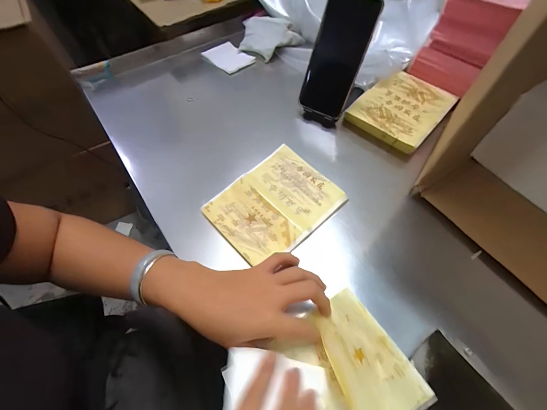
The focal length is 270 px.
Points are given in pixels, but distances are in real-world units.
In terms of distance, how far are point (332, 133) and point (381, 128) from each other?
3.03 inches

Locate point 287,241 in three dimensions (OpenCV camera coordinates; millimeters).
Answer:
(17, 45, 331)

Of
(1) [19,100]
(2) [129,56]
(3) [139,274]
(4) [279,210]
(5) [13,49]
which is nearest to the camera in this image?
(3) [139,274]

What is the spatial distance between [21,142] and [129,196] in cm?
33.8

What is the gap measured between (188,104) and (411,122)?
50.1 centimetres

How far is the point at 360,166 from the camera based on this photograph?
44.2 centimetres

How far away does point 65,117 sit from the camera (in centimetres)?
74.3

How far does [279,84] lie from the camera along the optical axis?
0.617 meters

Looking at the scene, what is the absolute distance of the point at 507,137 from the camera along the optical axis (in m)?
0.498

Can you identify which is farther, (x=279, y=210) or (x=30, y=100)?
(x=30, y=100)

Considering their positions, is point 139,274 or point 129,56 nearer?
point 139,274

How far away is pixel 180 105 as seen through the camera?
662 millimetres

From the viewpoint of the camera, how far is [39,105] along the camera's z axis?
69.8 centimetres

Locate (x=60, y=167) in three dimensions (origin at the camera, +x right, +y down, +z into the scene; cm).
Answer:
(-68.6, -12.0, 85.9)

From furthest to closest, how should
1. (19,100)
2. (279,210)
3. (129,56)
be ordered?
(19,100) → (129,56) → (279,210)

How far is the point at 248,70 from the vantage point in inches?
21.56

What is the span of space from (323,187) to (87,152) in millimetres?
843

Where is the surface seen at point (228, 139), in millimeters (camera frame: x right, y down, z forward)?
(-129, -190, 770)

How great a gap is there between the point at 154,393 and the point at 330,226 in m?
0.378

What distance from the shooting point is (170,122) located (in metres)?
0.704

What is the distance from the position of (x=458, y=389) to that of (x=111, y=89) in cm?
80.5

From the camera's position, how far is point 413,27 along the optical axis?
0.509 meters

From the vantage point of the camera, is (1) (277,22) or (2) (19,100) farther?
(2) (19,100)
